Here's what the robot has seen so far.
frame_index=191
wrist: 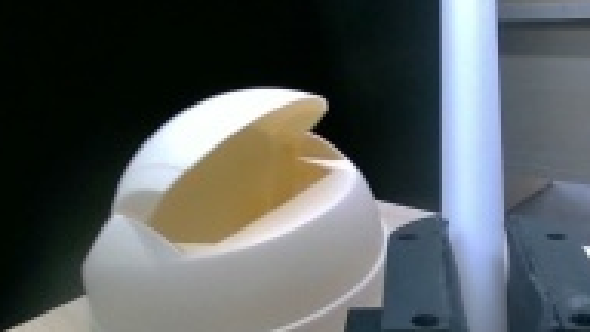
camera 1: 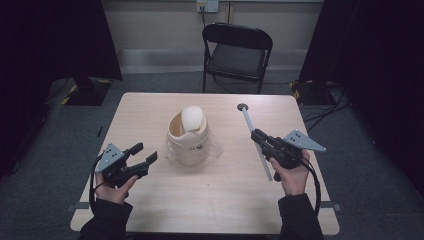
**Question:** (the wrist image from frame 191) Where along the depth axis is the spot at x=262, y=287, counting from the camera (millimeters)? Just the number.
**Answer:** 248

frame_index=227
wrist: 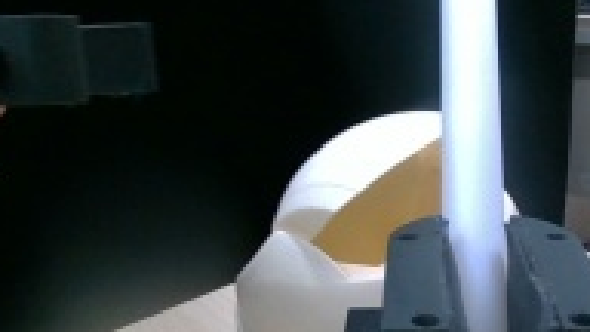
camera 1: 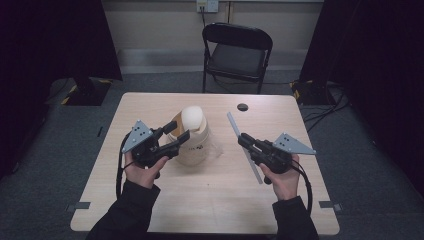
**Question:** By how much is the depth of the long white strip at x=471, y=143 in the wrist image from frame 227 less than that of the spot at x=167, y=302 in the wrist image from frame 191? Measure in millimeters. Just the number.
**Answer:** 134

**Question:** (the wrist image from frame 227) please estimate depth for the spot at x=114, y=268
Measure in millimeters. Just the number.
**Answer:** 1355

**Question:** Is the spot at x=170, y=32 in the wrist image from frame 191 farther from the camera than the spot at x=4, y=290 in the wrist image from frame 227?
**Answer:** yes

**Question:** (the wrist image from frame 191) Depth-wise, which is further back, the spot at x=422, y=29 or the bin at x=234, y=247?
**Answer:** spot at x=422, y=29

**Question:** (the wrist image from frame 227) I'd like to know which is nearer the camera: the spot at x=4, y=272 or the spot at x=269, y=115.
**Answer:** spot at x=4, y=272

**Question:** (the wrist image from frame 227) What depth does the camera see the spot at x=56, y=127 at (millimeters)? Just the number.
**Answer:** 1292

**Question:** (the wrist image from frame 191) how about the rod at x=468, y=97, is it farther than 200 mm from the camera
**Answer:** no

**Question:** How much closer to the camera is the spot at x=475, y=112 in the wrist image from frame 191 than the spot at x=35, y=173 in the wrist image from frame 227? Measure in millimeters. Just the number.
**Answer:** 1173

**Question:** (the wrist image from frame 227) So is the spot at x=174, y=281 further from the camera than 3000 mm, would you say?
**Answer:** no

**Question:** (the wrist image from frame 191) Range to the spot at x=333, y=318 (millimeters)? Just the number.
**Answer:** 257

